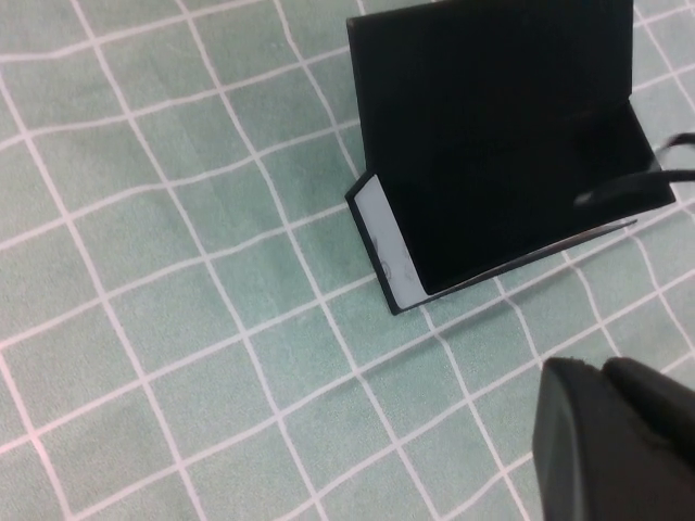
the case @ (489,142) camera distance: 30.1 cm
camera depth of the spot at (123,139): 31.2 cm
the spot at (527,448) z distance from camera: 32.8 cm
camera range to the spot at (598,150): 32.6 cm
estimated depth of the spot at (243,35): 34.3 cm
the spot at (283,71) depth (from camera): 34.4 cm
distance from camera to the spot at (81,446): 27.6 cm
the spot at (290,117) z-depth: 33.9 cm
